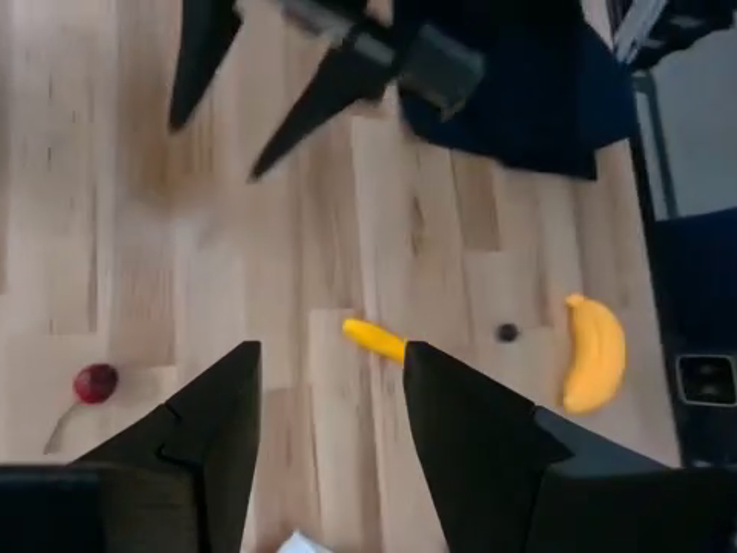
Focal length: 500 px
Prompt: If a reach ended at the fruit @ (x=594, y=377) instead of the red cherry @ (x=97, y=378), which way must the arm go to fix it, left or right?
Response: left

Prompt: If the red cherry @ (x=97, y=378) is dragged toward the fruit @ (x=594, y=377), which side of the red cherry @ (x=97, y=378) trails, left or right?
Response: left

